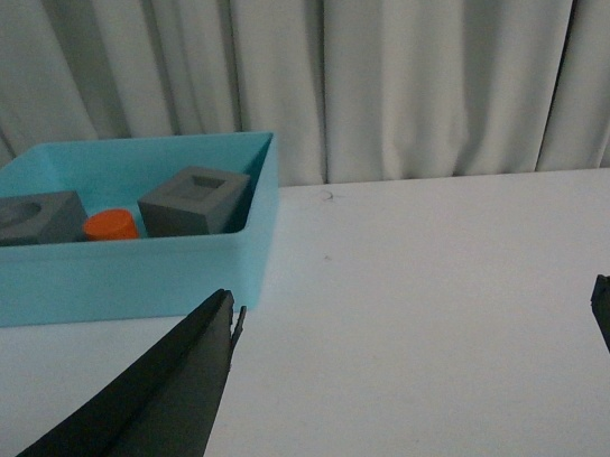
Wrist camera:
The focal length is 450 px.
Projected onto the approach axis, the distance from the fingertips to the square-recess gray cube at (203, 199) comes to 35.2 cm.
The forward distance from the fingertips along the approach axis to the blue box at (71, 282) is 24.4 cm.
Laterally, the square-recess gray cube at (203, 199) lies away from the gripper tips by 18.4 cm to the left.
Taken left-right from the claw, the blue box is located 28.2 cm to the left.
